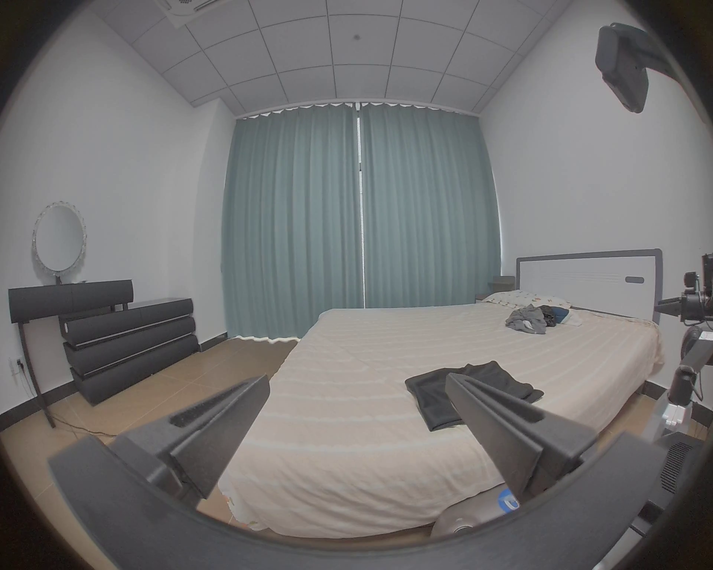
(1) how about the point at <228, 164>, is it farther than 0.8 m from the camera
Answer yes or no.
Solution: Yes.
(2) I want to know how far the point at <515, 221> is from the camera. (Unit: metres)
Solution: 1.67 m.
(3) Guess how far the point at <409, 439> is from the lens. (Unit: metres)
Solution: 0.29 m.
